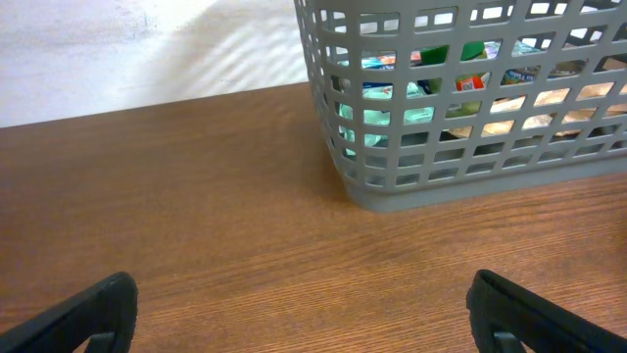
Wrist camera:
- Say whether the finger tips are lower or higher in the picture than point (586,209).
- lower
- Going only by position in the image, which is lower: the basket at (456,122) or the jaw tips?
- the jaw tips
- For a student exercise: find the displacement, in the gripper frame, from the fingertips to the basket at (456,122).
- right by 113 mm, up by 0 mm and forward by 177 mm
